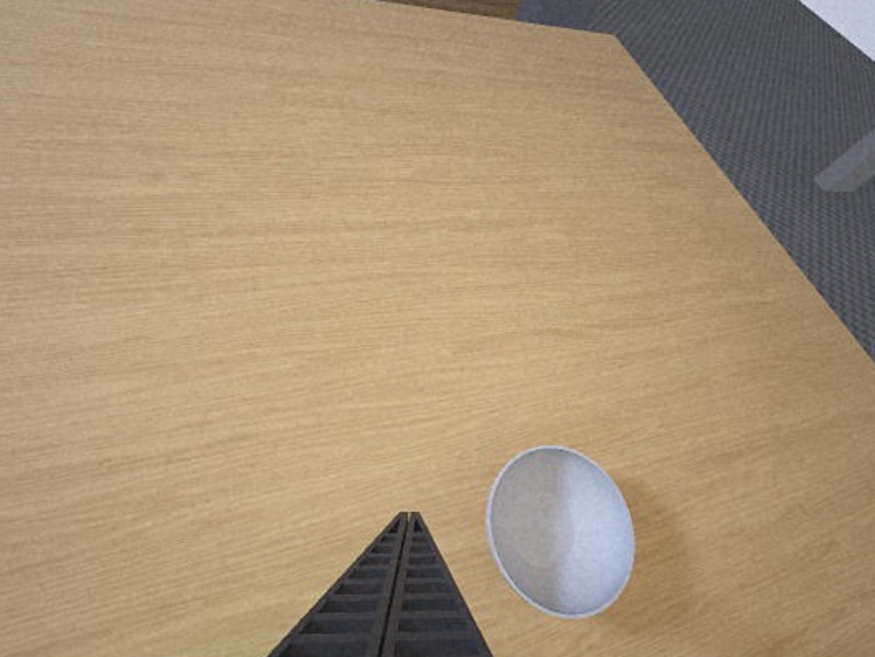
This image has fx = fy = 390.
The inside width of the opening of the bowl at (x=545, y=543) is 8.0 centimeters.
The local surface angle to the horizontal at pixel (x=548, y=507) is 0°.
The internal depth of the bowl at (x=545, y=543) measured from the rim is 2.7 centimeters.
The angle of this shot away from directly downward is 33°.
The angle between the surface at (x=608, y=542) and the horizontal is 54°.
